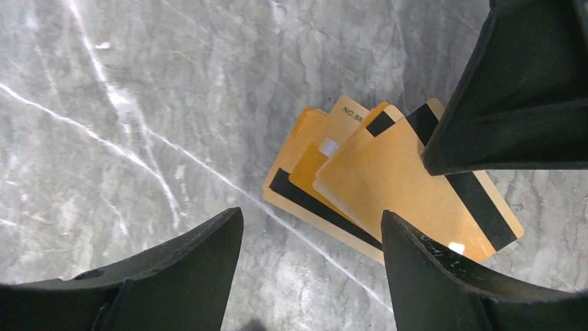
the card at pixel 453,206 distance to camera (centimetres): 17.1
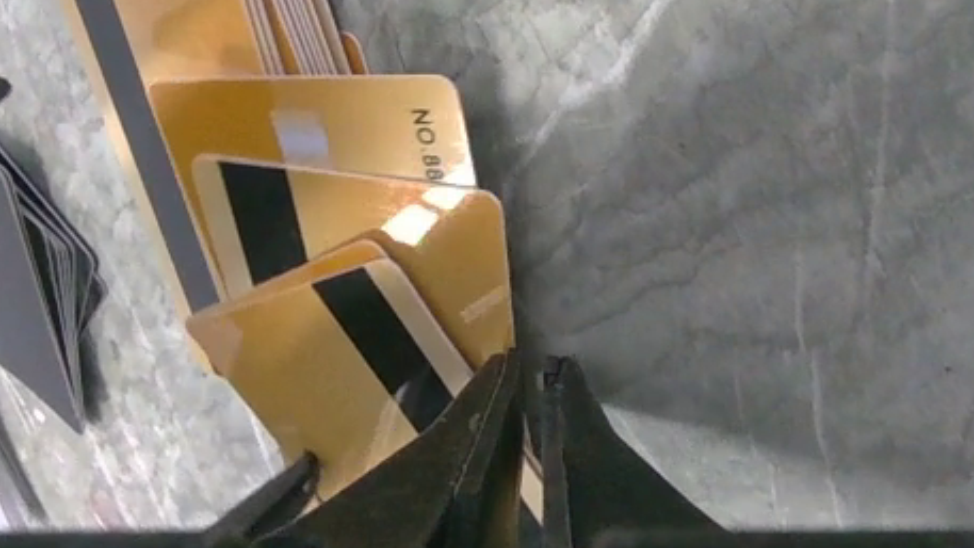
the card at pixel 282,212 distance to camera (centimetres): 15.3
